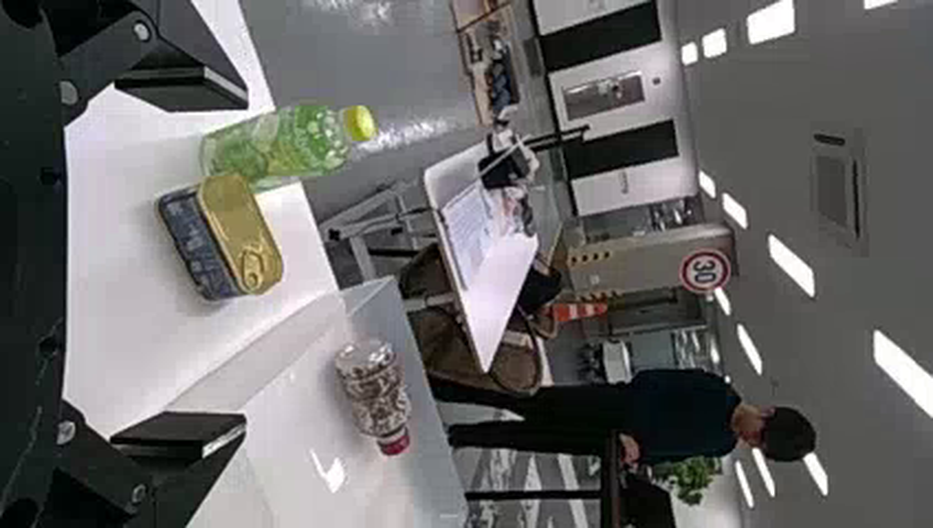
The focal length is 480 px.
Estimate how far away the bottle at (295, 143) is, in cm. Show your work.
Actual size ≈ 15.7 cm
Edge pixels: (202, 168), (375, 123)
Size in the image = √((375 - 202)² + (168 - 123)²) = 179 px
Distance = focal length × actual size / size in the image = 480 × 15.7 / 179 = 42.1 cm
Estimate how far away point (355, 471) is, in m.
0.545
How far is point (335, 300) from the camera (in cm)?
50.2
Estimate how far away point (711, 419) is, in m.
1.945
